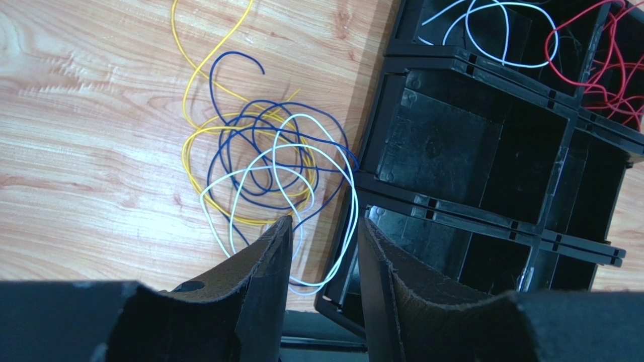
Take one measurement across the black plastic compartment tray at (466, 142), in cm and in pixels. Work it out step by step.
Real size ≈ 18.0 cm
Edge pixels: (373, 106), (561, 164)
Size in pixels = √((561 − 373)² + (164 − 106)²) = 197 px
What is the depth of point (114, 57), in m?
0.26
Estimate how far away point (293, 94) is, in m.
0.30
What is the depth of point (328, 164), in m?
0.32
